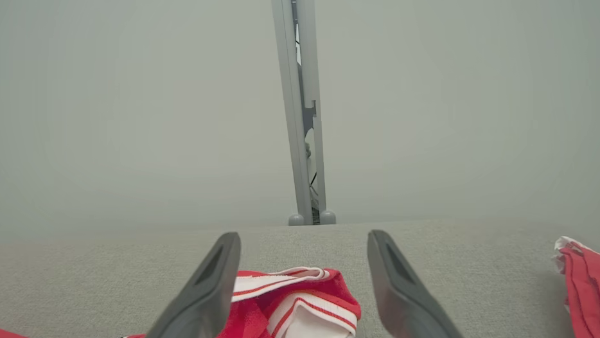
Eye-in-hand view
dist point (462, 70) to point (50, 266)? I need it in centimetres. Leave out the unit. 76.6
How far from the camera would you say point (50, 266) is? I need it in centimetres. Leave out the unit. 41.8
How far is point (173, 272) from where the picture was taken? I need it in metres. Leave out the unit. 0.370
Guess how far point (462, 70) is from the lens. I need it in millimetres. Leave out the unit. 640
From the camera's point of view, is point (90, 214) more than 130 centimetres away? No
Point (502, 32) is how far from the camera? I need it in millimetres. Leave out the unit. 612
